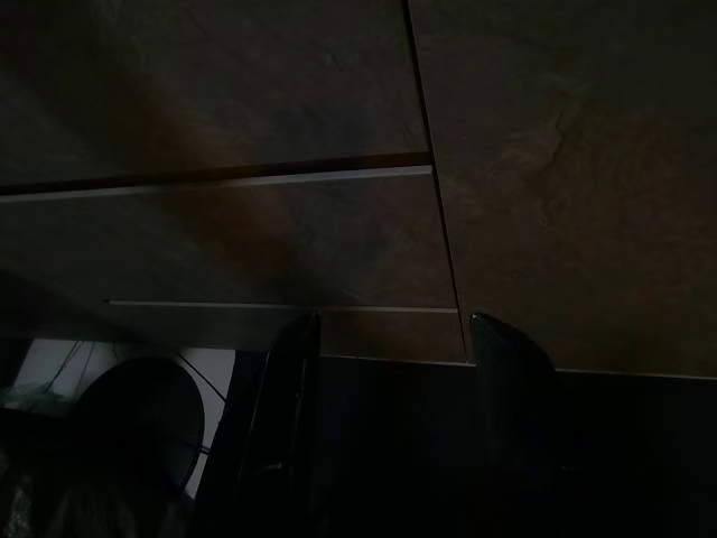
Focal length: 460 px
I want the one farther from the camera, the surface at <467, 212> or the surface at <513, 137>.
the surface at <467, 212>
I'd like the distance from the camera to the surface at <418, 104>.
23.4 centimetres
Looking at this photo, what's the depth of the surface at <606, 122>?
22.7 centimetres
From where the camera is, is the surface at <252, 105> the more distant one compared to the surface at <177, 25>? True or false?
true
